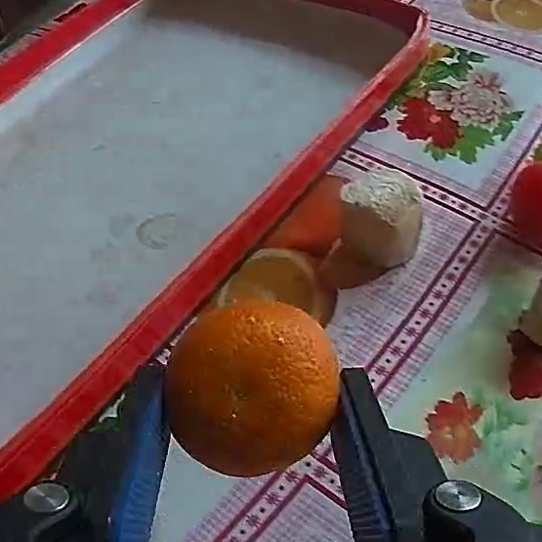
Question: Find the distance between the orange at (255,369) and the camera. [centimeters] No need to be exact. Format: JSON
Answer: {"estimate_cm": 10}

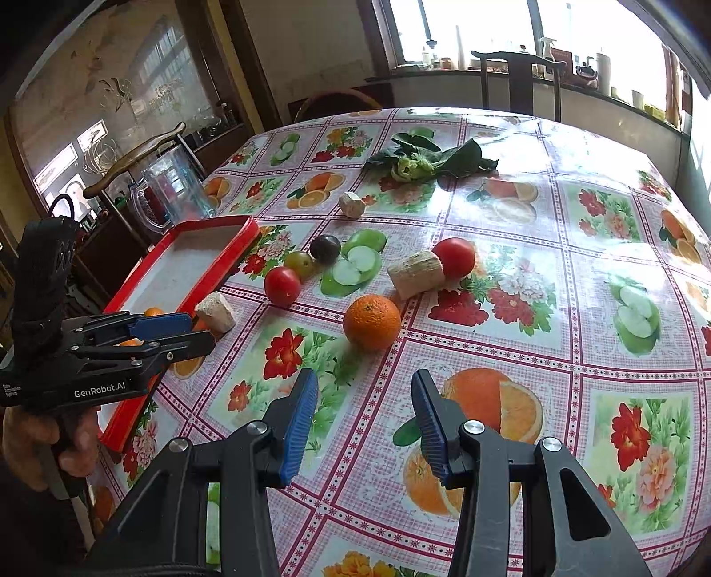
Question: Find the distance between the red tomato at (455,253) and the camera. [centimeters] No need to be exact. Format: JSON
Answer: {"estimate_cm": 19}

